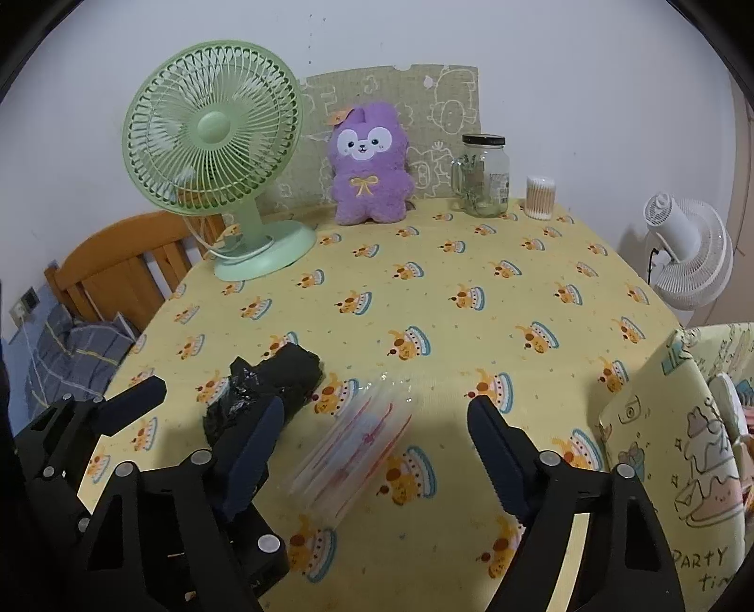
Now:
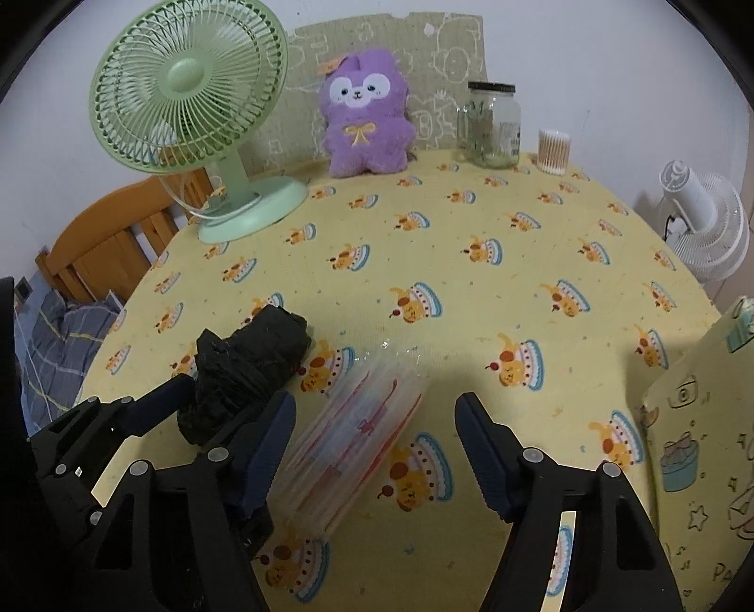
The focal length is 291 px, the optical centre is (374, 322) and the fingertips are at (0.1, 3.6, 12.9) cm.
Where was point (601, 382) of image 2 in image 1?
[563, 406]
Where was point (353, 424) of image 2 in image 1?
[358, 436]
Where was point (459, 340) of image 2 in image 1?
[444, 373]
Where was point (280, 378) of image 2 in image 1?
[297, 401]
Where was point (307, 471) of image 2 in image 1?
[321, 472]
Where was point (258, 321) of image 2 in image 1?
[279, 355]
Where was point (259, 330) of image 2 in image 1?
[281, 362]
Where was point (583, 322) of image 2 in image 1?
[551, 357]
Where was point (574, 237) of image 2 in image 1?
[551, 281]
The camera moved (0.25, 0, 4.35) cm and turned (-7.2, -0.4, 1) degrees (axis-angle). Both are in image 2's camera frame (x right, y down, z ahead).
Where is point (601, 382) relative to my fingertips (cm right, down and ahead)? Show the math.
In image 1: (563, 406)
Lens distortion: too large to triangulate
Depth ≈ 13.5 cm
Right of the camera ≈ 13.8 cm
Down from the camera ≈ 3.7 cm
Offset = (right, down, depth) − fingertips = (13.8, 3.7, 13.5) − (0.1, 3.6, 12.9) = (13.7, 0.1, 0.6) cm
Between the fingers? no
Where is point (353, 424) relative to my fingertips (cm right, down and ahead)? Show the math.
In image 1: (358, 436)
Lens distortion: too large to triangulate
Depth ≈ 14.4 cm
Right of the camera ≈ -1.1 cm
Down from the camera ≈ 5.2 cm
Offset = (right, down, depth) − fingertips = (-1.1, 5.2, 14.4) − (0.1, 3.6, 12.9) = (-1.2, 1.6, 1.5) cm
Between the fingers? no
